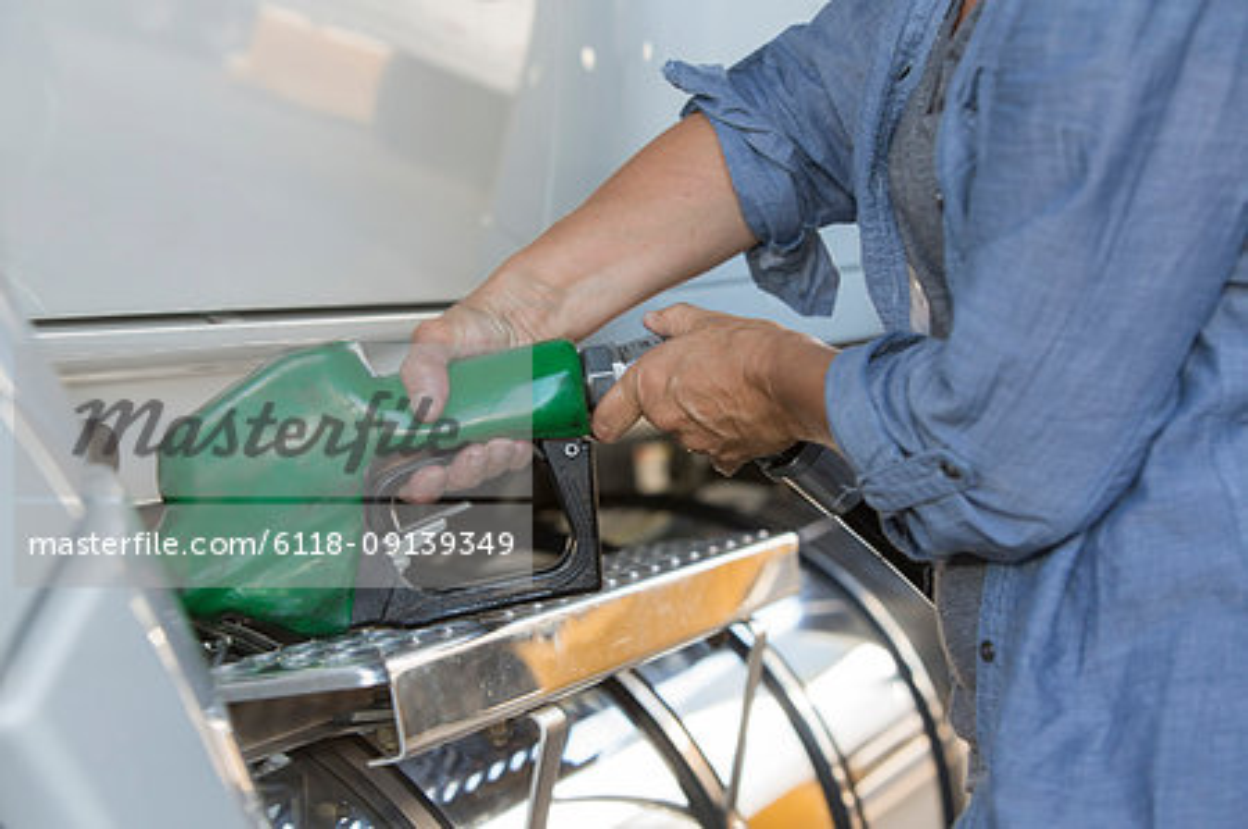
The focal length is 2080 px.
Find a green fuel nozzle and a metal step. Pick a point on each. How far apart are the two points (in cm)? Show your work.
Green fuel nozzle: at (353, 478), depth ≈ 101.8 cm
Metal step: at (531, 639), depth ≈ 104.9 cm
Gap in the image plane ≈ 11.8 cm
Depth gap = 104.9 − 101.8 = 3.1 cm
Straight-line distance = √(gap in the image plane² + depth gap²) = √(11.8² + 3.1²) = 12.2 cm
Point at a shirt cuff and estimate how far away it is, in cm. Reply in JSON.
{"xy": [764, 192], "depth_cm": 115.7}
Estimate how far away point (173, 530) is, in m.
0.99
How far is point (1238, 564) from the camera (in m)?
0.89
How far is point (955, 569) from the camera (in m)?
1.01
